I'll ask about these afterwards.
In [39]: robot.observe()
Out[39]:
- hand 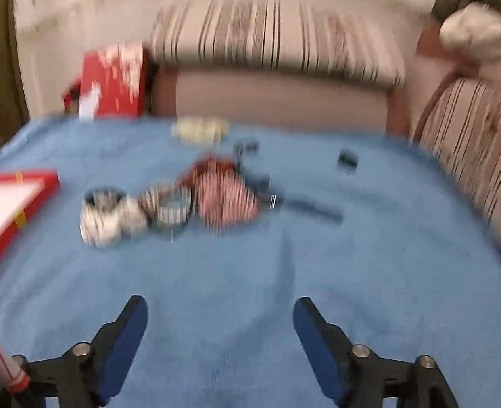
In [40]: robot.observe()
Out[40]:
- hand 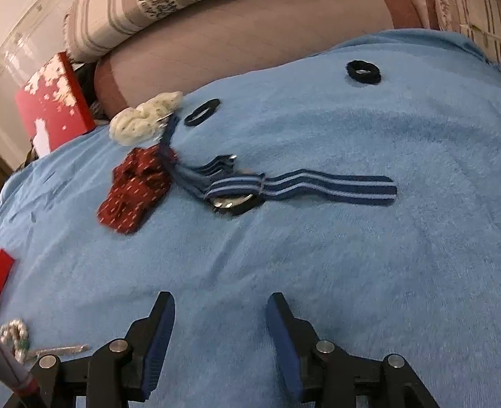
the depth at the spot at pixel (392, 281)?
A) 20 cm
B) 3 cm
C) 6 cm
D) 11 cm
D
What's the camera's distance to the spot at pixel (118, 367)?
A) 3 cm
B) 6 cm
B
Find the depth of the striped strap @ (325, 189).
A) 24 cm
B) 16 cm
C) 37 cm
B
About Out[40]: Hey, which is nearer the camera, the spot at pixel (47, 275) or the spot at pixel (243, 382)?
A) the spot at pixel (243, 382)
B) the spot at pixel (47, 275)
A
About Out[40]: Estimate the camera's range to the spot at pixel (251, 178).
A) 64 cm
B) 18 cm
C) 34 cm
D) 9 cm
B
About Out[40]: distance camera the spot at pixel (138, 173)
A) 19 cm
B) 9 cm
A
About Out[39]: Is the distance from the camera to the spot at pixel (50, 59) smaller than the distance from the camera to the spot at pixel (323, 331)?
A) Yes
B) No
B
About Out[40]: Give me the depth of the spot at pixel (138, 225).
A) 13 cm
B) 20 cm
B
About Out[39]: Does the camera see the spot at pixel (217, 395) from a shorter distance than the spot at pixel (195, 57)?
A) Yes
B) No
A
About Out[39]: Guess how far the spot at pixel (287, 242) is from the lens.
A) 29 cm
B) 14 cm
A
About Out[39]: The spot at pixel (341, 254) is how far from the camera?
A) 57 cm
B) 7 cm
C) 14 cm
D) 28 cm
D
